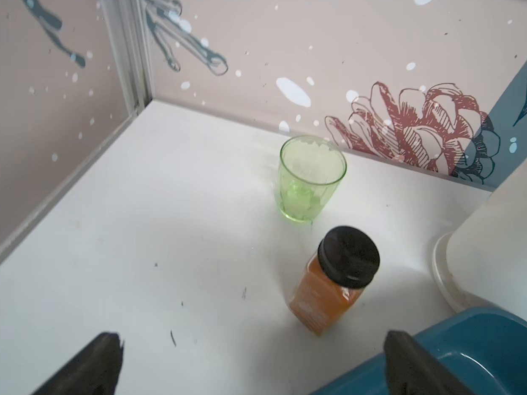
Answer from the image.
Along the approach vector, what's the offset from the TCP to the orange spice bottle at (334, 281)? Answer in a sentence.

Depth-wise, along the approach, the orange spice bottle at (334, 281) lies in front of the fingers by 91 millimetres.

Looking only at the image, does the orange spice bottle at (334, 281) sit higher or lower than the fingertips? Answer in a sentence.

In the image, the orange spice bottle at (334, 281) appears higher than the fingertips.

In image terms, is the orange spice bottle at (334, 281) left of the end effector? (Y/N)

N

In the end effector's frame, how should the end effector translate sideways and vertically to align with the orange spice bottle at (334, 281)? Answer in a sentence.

To line the gripper up with the orange spice bottle at (334, 281) in its own frame, it should move 59 millimetres to the right and 65 millimetres down.

